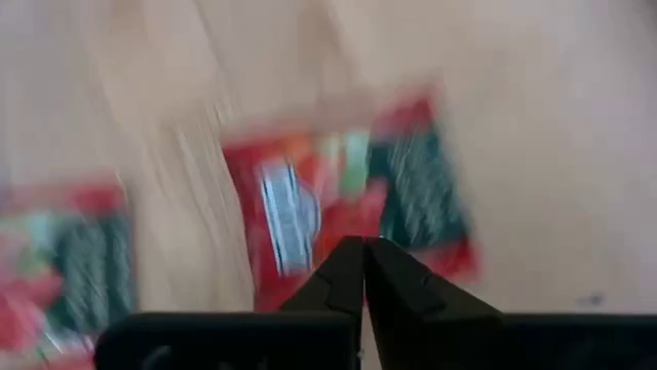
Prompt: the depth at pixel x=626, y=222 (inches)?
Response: 4.5 in.

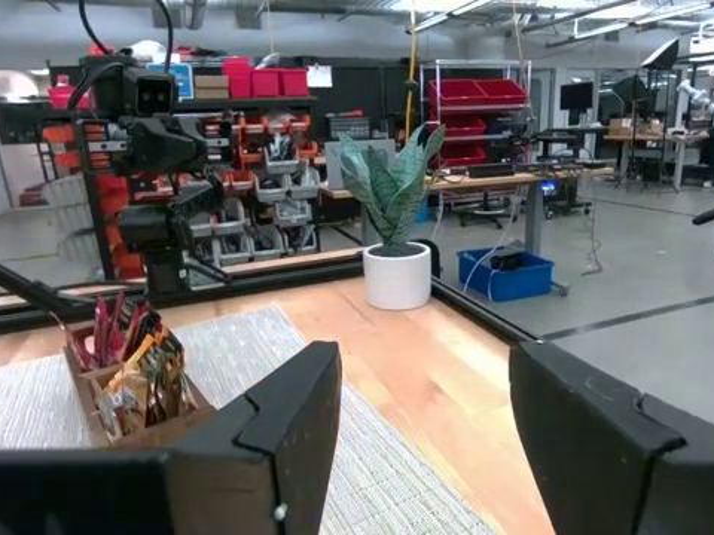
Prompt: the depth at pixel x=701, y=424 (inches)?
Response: 2.5 in.

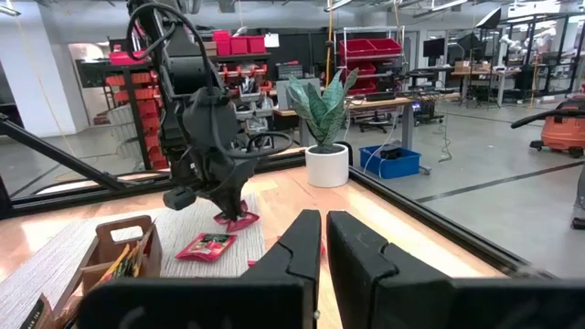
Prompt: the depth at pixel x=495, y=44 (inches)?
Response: 194.2 in.

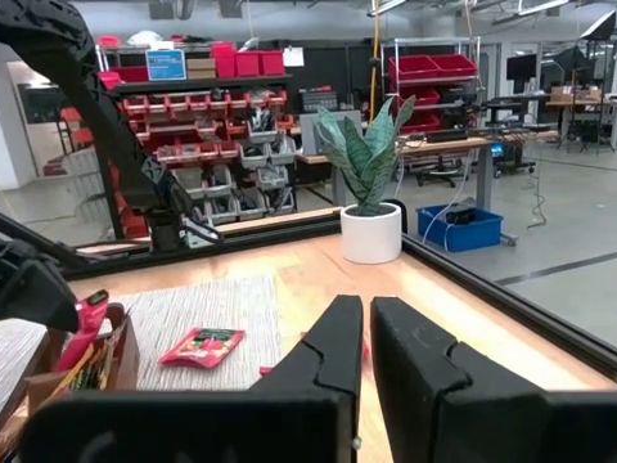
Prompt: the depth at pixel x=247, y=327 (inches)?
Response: 19.5 in.

